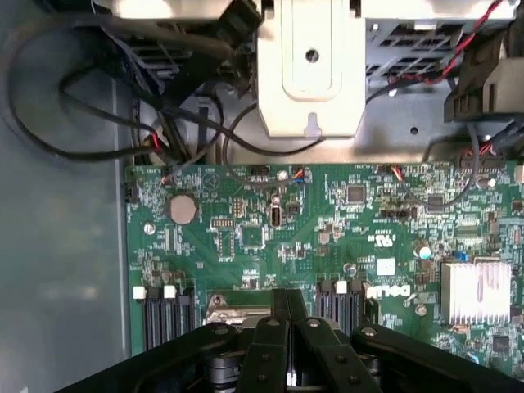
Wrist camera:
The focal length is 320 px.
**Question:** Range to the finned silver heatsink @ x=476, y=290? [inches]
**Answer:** approximately 8.8 in

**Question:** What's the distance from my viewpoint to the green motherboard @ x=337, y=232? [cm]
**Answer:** approximately 23.0 cm

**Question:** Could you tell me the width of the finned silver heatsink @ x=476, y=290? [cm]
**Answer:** approximately 4.7 cm

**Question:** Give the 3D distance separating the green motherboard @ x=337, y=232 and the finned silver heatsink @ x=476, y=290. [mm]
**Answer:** approximately 105 mm

